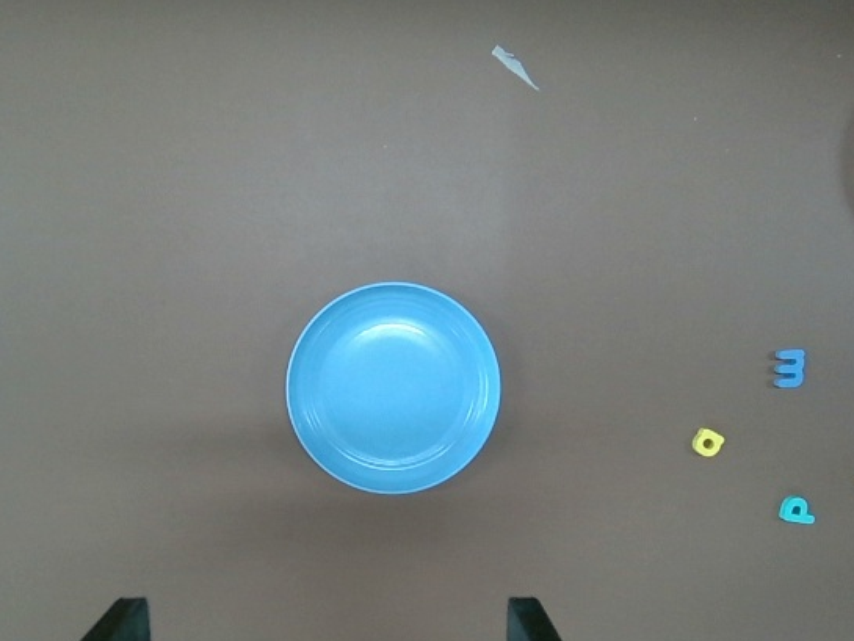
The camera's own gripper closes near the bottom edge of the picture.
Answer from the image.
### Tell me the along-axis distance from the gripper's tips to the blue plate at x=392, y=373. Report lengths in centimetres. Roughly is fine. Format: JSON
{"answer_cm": 41}

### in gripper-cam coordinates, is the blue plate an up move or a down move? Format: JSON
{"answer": "up"}

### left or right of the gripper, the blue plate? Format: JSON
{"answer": "right"}

